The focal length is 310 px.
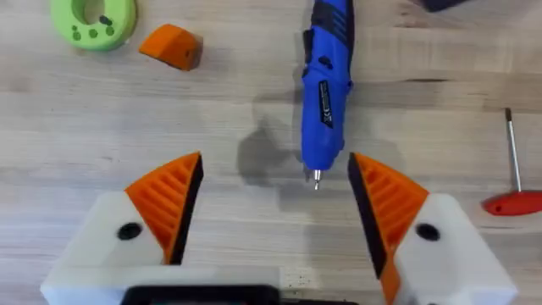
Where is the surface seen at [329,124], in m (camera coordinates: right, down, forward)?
(0.057, -0.025, 0.324)

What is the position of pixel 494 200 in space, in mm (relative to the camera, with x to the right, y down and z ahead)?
(263, 63, 369)

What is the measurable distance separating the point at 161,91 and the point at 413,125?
30.2 centimetres

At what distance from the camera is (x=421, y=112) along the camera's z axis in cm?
36.4

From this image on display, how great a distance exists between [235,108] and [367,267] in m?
0.257

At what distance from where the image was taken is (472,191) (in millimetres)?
374

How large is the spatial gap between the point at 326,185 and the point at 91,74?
310 mm

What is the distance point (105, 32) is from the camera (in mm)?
341

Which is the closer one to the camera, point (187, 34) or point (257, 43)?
point (187, 34)

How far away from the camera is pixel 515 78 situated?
0.358 m

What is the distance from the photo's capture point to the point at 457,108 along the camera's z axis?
36.3 cm

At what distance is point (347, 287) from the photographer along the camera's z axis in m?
0.392

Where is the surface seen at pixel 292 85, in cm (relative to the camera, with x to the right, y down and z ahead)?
(2.1, -7.3, 36.4)

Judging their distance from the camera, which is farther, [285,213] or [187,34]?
[285,213]

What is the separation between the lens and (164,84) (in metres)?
0.367

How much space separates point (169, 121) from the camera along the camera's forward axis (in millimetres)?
372

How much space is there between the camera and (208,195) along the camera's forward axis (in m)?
0.382

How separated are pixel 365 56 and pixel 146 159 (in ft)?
0.949

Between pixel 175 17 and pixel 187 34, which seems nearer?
pixel 187 34

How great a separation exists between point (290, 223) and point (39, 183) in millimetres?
316

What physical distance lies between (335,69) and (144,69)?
0.728ft
